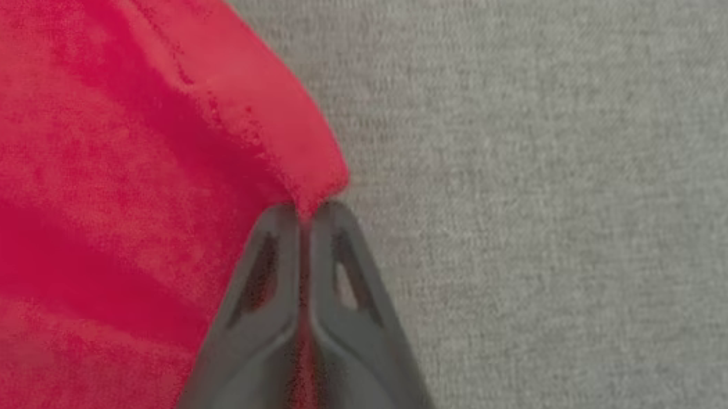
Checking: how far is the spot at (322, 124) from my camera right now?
13.2 cm from the camera.

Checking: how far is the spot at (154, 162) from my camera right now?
13.3 cm from the camera.

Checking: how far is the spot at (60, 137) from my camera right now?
12.9 cm from the camera.

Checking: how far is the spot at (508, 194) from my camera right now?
14.4 cm from the camera.

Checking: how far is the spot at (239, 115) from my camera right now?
12.8 cm from the camera.

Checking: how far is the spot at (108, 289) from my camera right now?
13.2 cm from the camera.

